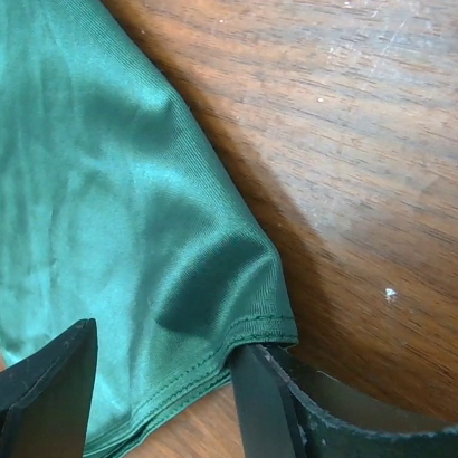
Q: How far ahead of your fingertips is the cloth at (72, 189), counting only the way the gripper faces?
A: 7.7 centimetres
Q: Relative to where the hand is now, is the cloth left or right?
A: left
